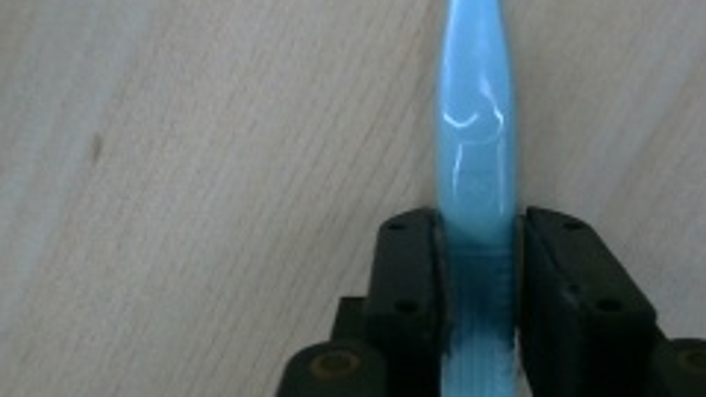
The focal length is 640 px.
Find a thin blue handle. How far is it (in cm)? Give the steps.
Position in the image: (475, 130)
Edge pixels: (442, 217), (513, 217)
Size in the image = 513 - 442 = 71 px
True size: about 1.0 cm
Distance = focal length * true size / size in the image = 640 * 1.0 / 71 = 9.0 cm
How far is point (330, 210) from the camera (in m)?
0.111
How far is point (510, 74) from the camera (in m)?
0.101
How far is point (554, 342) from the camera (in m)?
0.079
